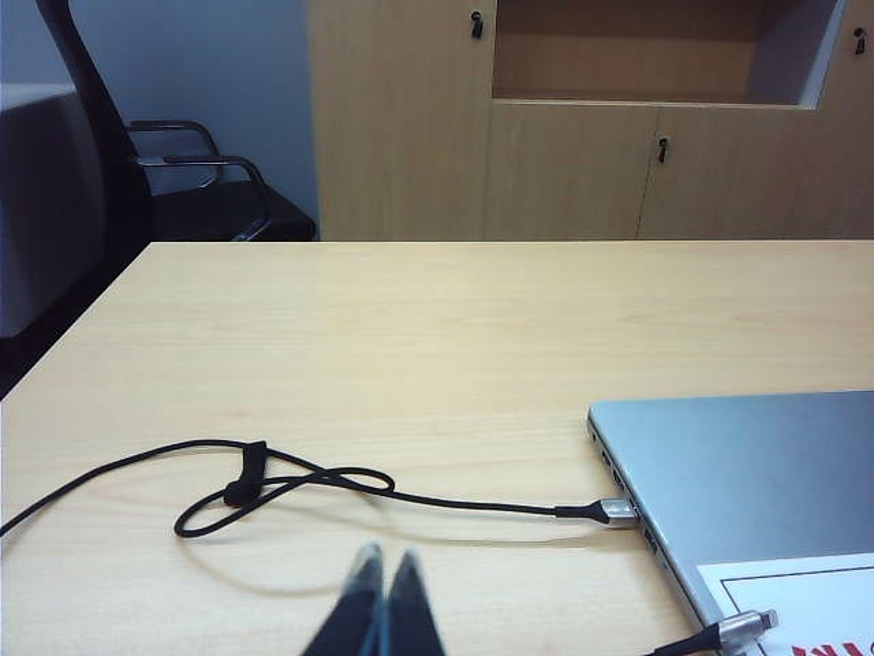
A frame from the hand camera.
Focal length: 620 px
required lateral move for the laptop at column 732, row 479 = Right
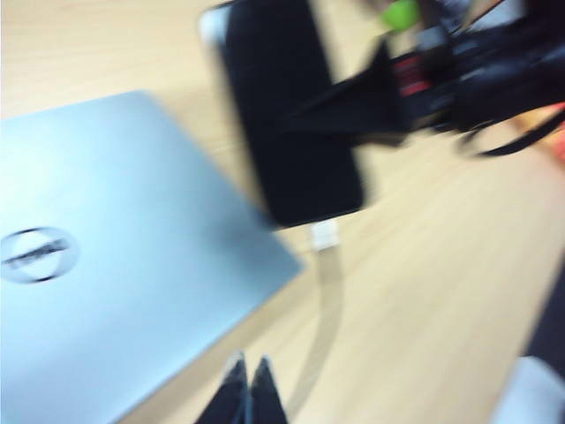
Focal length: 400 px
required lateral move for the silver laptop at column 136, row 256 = Left
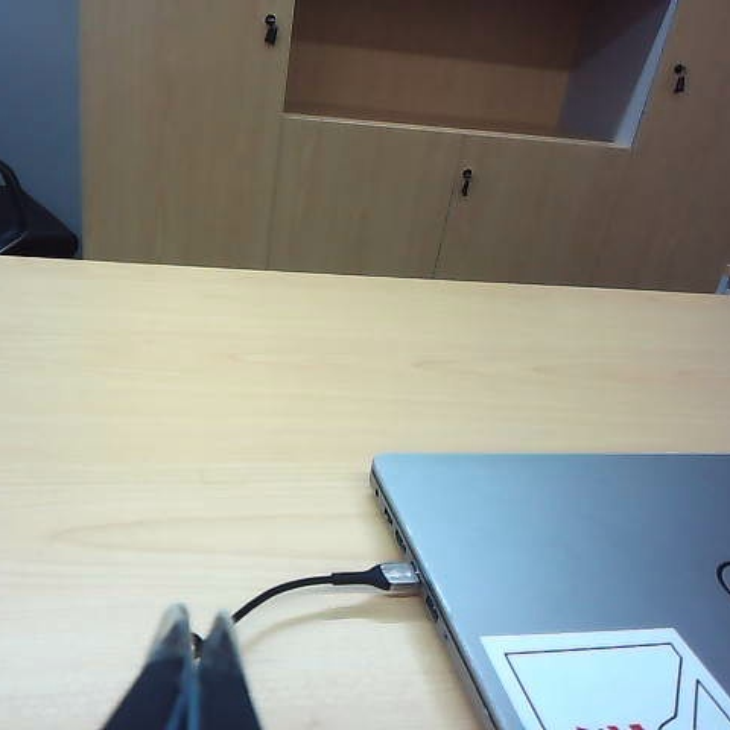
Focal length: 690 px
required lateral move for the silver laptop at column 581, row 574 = Right
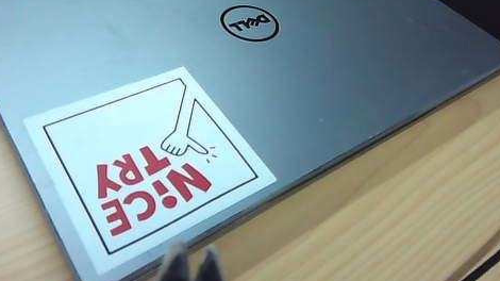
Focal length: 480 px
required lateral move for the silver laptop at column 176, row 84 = Left
